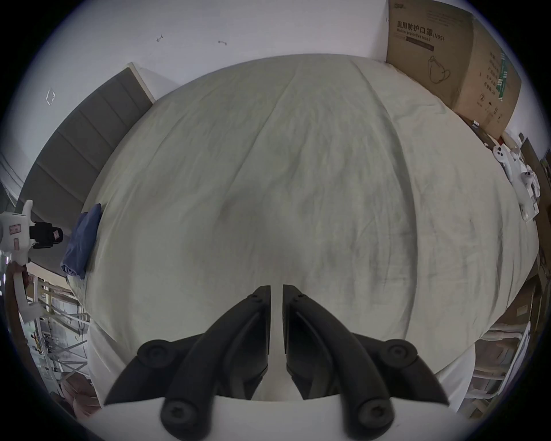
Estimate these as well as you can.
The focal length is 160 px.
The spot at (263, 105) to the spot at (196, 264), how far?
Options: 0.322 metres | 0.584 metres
0.322 metres
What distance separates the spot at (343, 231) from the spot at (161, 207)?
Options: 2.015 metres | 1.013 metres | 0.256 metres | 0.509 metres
0.256 metres
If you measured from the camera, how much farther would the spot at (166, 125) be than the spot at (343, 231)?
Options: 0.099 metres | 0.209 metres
0.209 metres
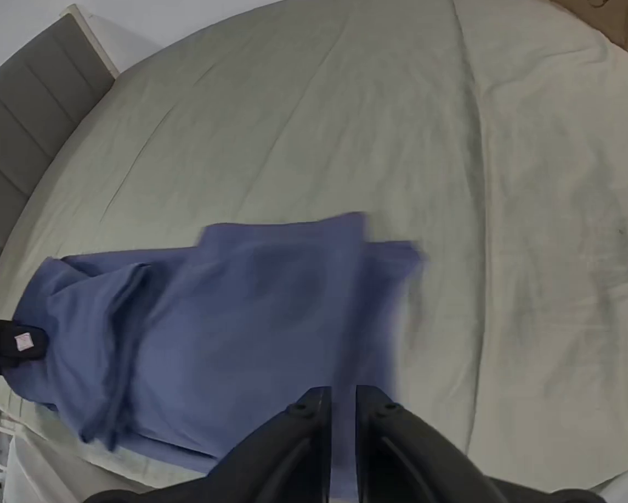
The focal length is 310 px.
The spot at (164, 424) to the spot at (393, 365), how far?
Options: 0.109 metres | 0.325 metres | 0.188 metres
0.188 metres
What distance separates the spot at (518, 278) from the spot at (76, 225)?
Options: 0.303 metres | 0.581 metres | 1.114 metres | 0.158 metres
0.581 metres
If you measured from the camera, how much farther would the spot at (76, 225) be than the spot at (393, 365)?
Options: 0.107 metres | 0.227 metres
0.227 metres
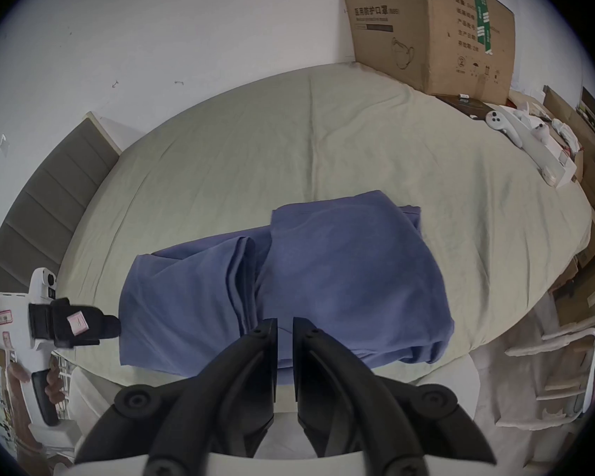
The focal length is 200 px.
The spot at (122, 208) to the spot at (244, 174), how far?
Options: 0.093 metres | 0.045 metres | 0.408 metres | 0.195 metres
0.408 metres
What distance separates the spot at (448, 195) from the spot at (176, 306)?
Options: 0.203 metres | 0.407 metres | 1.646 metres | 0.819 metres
0.407 metres
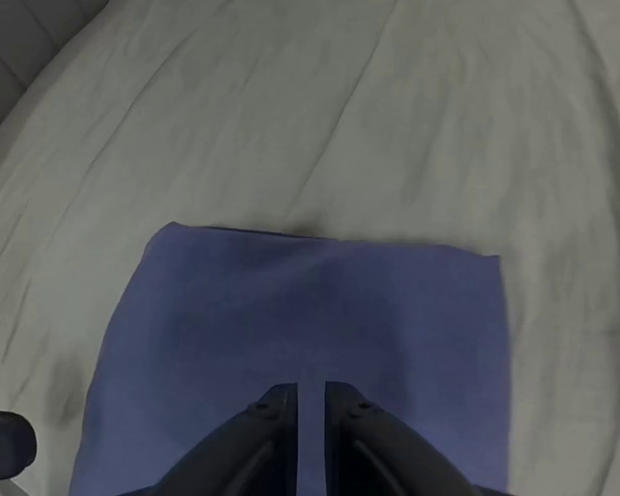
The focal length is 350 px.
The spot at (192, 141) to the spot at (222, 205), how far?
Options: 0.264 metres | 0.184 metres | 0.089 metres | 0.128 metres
0.089 metres
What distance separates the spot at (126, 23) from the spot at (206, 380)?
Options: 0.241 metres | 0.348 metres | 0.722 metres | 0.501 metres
0.722 metres
